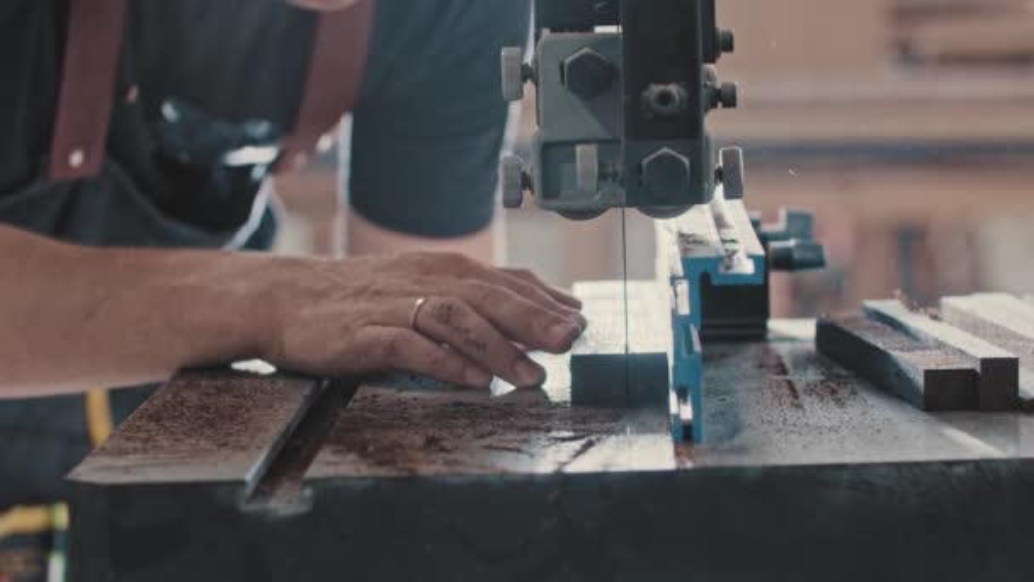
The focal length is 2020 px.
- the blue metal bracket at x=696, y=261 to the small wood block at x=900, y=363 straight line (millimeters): 159
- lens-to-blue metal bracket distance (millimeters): 1136
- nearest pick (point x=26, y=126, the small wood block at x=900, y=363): small wood block at x=900, y=363
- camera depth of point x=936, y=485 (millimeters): 1054
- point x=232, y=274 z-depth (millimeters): 1373
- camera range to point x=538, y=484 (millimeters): 1053
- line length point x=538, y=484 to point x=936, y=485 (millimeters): 207
